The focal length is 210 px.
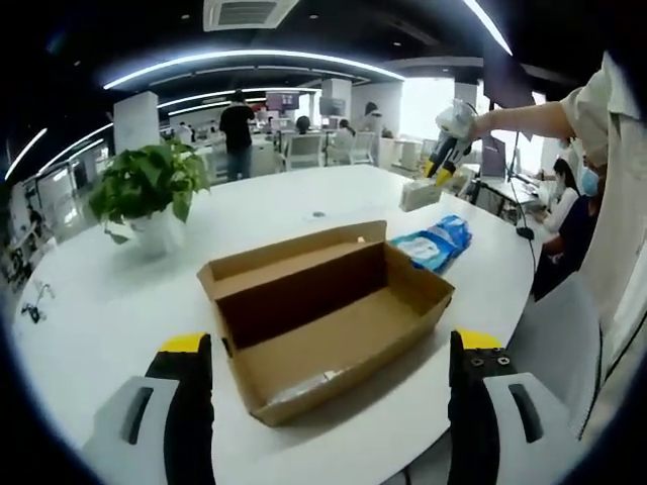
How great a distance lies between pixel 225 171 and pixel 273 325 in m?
2.913

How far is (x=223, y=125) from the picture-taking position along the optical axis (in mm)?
2110

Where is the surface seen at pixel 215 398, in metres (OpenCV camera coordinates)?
(-0.150, 0.205, 0.190)

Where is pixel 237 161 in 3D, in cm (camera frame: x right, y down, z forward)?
(-124.7, -105.8, 249.5)

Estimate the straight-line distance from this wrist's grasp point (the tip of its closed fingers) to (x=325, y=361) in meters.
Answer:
0.176

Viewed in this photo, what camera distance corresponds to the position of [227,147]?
7.616 feet

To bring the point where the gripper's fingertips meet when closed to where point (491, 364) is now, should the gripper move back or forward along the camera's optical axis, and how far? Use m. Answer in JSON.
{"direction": "back", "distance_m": 0.069}

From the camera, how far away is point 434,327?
303 mm

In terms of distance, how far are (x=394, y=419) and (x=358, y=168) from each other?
1.265 meters

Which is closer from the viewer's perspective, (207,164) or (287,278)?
(287,278)

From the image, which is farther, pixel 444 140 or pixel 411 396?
pixel 444 140

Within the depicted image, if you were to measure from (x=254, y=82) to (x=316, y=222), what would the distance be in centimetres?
641.5

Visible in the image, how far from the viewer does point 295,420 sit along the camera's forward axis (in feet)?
0.601

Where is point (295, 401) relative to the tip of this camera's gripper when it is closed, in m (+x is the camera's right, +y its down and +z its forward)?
(-0.030, 0.096, 0.029)

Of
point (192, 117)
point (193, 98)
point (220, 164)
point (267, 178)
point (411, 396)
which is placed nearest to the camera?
point (411, 396)

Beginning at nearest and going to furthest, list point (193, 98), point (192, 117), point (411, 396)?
point (411, 396)
point (193, 98)
point (192, 117)

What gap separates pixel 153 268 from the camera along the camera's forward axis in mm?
395

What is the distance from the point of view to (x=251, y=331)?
0.275 metres

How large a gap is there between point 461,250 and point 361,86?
696.1 centimetres

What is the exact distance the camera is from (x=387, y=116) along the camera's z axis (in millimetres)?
5120

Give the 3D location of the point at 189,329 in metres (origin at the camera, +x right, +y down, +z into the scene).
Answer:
(-0.236, 0.148, 0.276)

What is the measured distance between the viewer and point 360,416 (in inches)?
7.49

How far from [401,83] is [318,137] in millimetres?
4094

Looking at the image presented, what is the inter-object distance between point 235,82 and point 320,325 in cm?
659.1

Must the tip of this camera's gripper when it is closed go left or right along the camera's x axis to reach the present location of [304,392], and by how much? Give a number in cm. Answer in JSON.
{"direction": "left", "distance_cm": 2.0}

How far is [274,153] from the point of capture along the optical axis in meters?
2.881

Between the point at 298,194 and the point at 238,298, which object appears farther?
the point at 298,194
